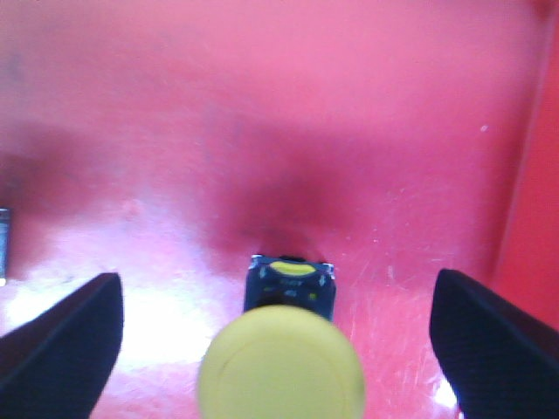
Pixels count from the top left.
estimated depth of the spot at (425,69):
17 cm
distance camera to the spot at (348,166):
17 cm
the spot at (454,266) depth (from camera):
17 cm
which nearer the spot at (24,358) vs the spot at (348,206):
The spot at (24,358)
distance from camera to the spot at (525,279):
16 cm
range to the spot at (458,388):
11 cm
